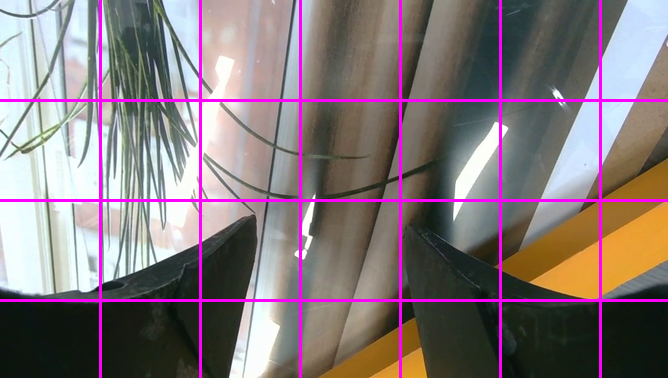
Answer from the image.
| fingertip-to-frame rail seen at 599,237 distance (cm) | 10.3 |
